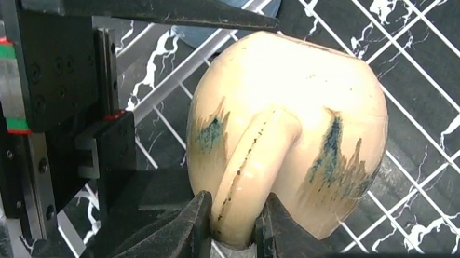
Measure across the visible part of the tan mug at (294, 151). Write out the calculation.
True size ≈ 9.1 cm
Endpoints: (188, 122), (375, 173)
Size in pixels = √((375 − 188)² + (173 − 122)²) = 194 px
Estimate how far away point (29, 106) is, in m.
0.117
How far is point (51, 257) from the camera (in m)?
0.322
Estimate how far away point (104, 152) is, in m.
0.178
